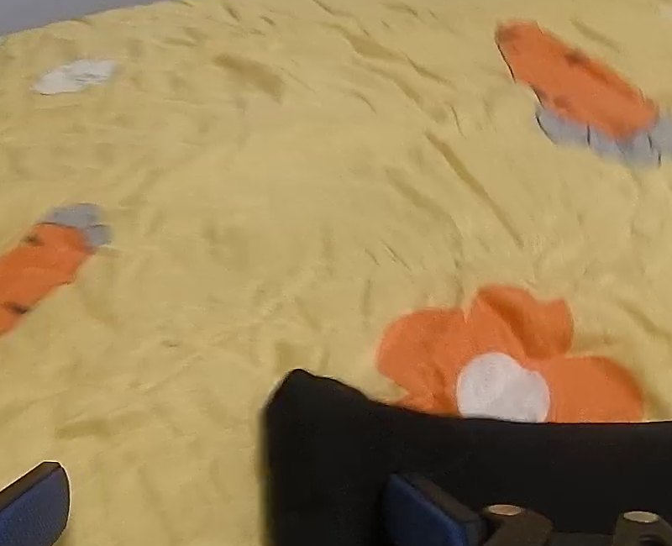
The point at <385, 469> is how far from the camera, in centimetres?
Approx. 16.0 centimetres

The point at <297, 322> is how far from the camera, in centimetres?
Approx. 22.3 centimetres

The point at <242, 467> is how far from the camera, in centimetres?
Approx. 17.9 centimetres

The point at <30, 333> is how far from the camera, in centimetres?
Approx. 22.2 centimetres

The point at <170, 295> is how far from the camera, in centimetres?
Approx. 23.6 centimetres

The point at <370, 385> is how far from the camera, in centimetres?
Approx. 20.0 centimetres

